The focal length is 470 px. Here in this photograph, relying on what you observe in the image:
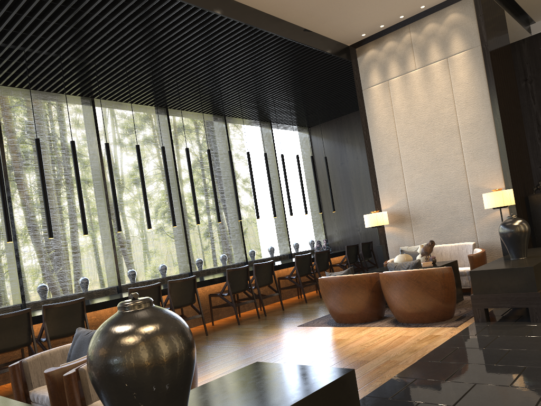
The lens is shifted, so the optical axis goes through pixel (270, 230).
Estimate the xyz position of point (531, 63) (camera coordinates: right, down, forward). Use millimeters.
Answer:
(4899, -3130, 8771)

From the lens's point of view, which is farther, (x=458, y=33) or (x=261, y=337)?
(x=458, y=33)

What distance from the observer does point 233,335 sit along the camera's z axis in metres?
5.99

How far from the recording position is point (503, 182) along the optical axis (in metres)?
6.49

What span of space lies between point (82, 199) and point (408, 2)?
5302mm

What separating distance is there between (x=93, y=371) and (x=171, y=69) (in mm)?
6644

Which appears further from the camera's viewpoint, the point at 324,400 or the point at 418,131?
the point at 418,131

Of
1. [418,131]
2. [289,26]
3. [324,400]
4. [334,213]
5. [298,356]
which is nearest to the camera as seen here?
[324,400]

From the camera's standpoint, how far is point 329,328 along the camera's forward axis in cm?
552

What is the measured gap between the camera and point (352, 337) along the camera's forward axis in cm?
490

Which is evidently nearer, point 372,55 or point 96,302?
point 96,302

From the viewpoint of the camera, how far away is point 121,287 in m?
7.71

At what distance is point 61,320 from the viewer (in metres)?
5.01

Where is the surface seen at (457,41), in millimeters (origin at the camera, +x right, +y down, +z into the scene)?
(2697, -2724, 6736)

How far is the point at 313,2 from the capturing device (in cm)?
625

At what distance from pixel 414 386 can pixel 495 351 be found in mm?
920

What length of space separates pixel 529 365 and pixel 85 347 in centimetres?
306

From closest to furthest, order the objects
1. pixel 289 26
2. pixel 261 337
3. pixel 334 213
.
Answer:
pixel 261 337, pixel 289 26, pixel 334 213

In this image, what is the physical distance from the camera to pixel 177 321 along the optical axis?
136 cm

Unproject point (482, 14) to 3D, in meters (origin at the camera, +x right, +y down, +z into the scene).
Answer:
(2.93, -2.99, 6.48)

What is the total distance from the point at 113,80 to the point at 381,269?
489cm

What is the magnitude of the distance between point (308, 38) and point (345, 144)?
15.8 feet

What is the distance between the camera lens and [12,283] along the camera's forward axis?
6.56m
